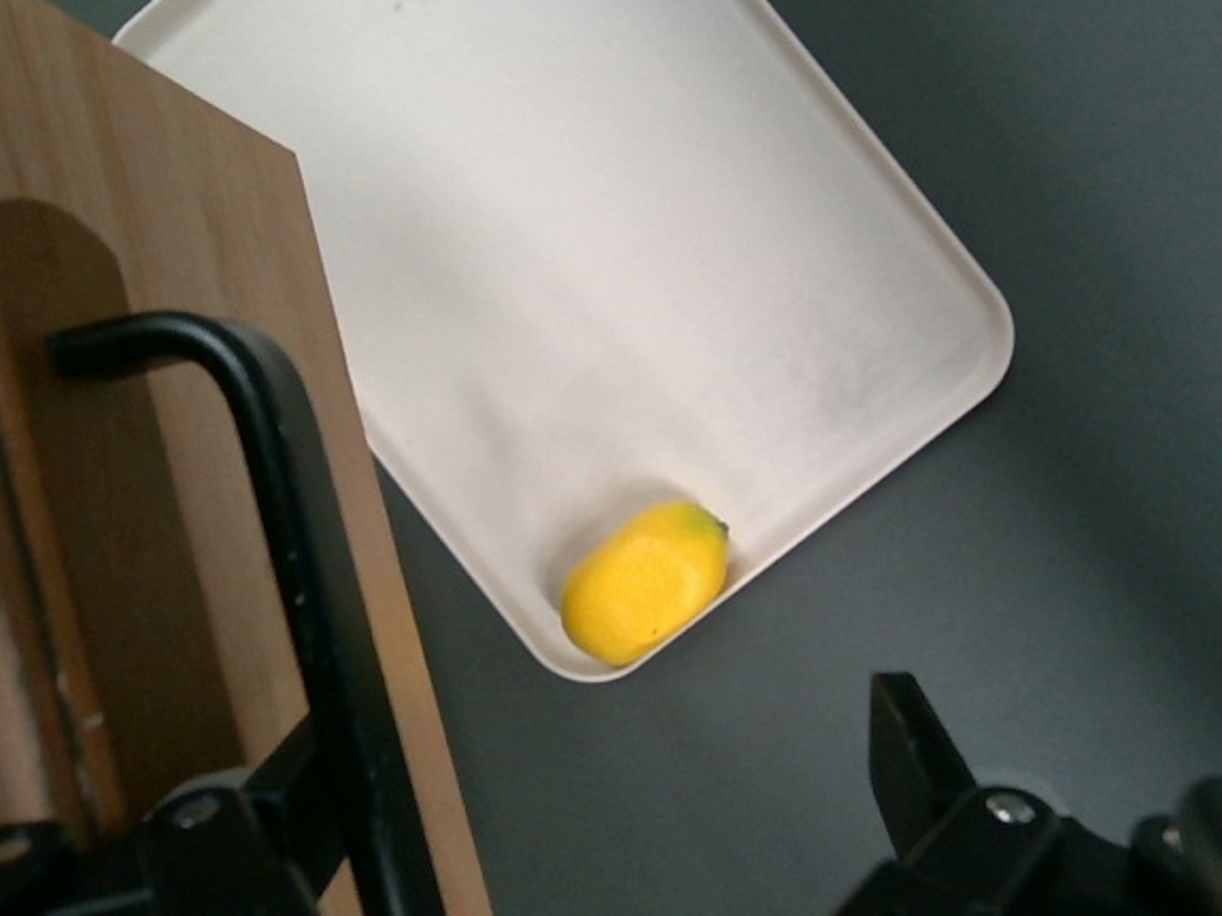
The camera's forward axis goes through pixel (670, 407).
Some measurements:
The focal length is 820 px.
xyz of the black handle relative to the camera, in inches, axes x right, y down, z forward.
(-2.0, 0.7, 4.4)
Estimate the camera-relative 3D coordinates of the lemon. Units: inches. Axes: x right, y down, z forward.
(-0.4, 2.9, 13.5)
